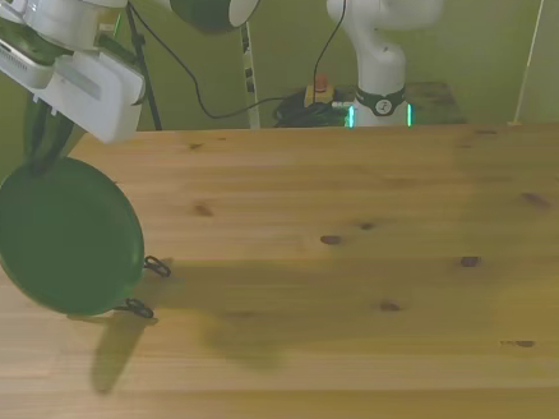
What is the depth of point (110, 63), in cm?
48.8
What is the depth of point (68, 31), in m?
0.469
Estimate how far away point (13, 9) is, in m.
0.487
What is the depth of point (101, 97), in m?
0.492
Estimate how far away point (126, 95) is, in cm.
48.9
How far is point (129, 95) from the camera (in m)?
0.492
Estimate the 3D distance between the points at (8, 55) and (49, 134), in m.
0.091
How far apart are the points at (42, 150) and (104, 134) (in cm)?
10.2
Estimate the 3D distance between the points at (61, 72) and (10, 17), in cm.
7.5
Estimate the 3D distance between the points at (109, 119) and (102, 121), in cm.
0.9
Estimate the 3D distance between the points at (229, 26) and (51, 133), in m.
0.226
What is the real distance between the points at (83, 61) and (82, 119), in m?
0.059
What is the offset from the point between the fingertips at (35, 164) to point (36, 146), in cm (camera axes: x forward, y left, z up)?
-2.4, -1.4, 2.0
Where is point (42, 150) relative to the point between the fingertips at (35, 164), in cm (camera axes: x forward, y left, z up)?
-2.6, -2.3, 1.6
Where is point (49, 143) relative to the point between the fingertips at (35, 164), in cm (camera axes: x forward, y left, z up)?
-2.5, -2.9, 2.3
